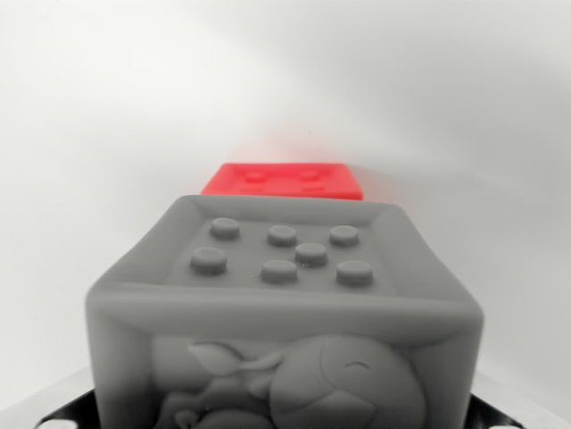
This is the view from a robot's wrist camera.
The surface at (233,24) appears at a camera distance of eighteen centimetres.
The scene depth at the surface at (547,349) is twenty-two centimetres.
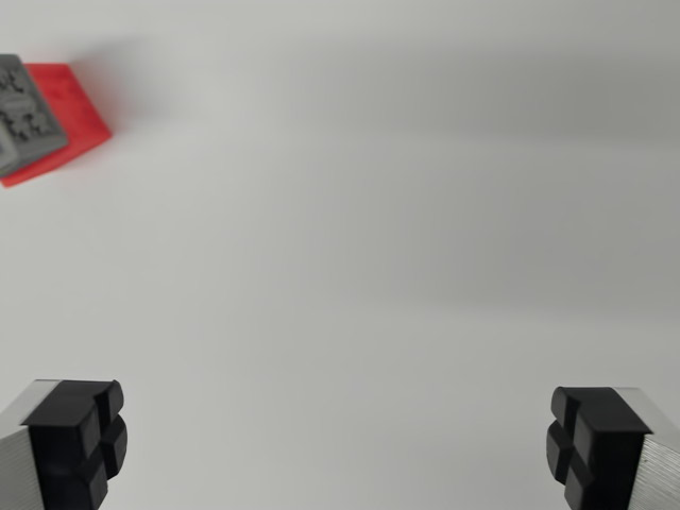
The surface at (120,21) appears at a camera distance of thirty-four centimetres.
The scene depth at the surface at (514,459) is forty-five centimetres.
